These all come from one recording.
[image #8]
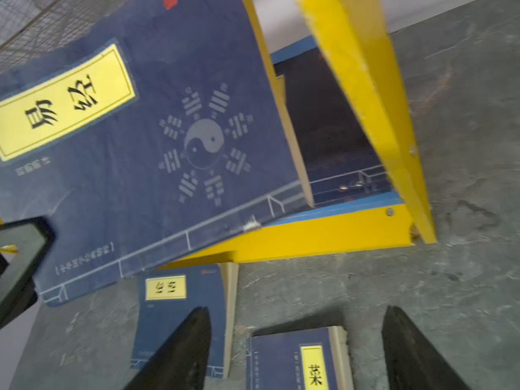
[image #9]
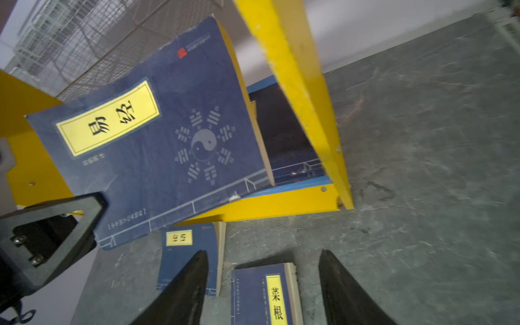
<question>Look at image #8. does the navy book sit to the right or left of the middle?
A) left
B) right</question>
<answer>A</answer>
